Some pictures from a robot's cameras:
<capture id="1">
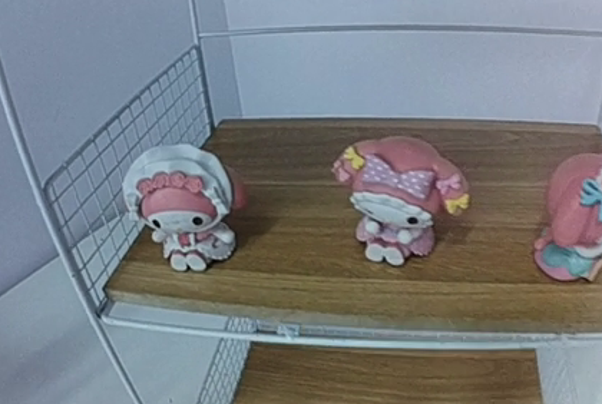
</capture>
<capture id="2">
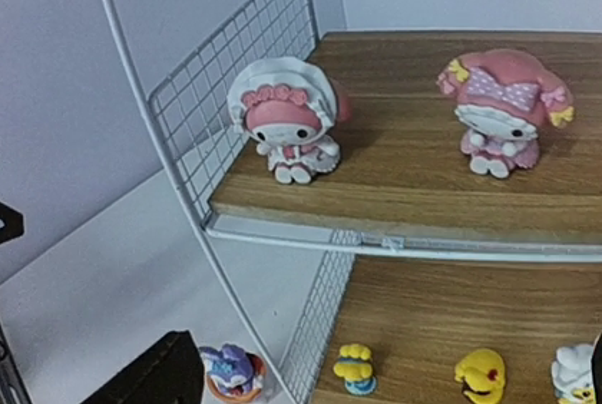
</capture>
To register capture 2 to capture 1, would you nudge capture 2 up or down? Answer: down
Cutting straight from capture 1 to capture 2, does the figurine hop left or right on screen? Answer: right
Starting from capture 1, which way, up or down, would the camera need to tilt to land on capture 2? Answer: down
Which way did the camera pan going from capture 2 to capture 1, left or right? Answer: right
